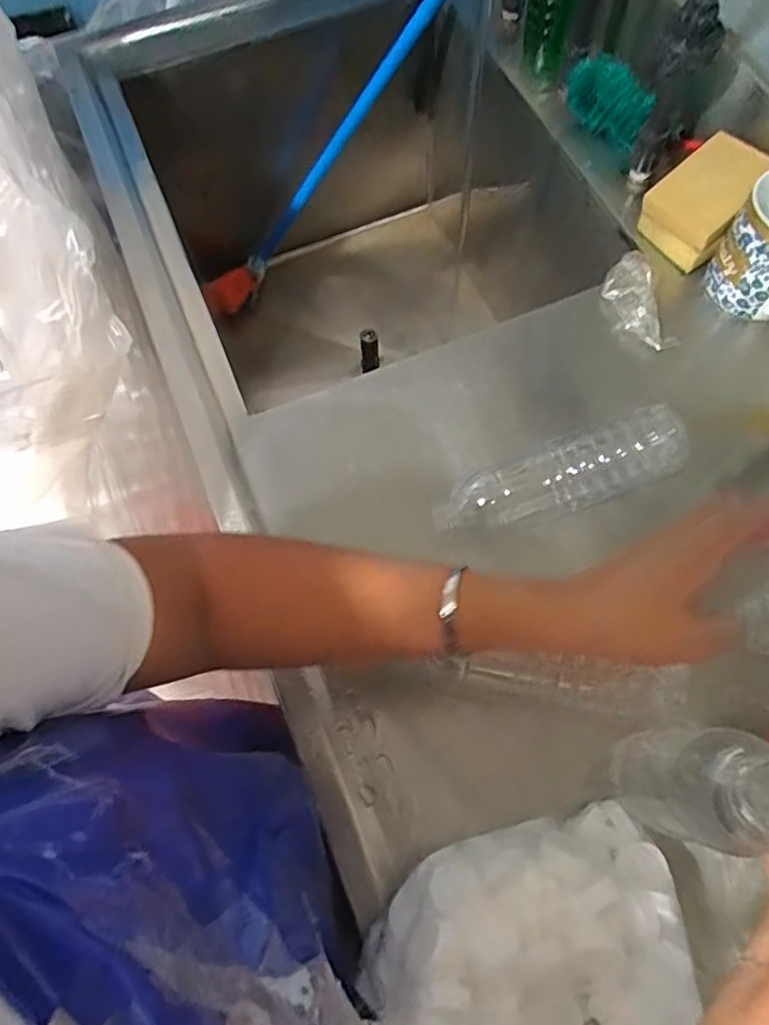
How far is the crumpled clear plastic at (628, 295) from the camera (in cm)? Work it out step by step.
Opposite edges: (636, 250), (654, 350)
Actual span ≈ 9.6 cm
Span in the image = √((654 - 636)² + (350 - 250)²) = 102 px
Focal length ≈ 630 px
Distance from the camera = focal length · actual span / span in the image = 630 · 9.6 / 102 = 59.3 cm
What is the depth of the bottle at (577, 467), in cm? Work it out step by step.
Opposite edges: (436, 524), (686, 431)
Actual span ≈ 22.0 cm
Span in the image = √((686 - 436)² + (524 - 431)²) = 267 px
Distance from the camera = focal length · actual span / span in the image = 630 · 22.0 / 267 = 51.9 cm
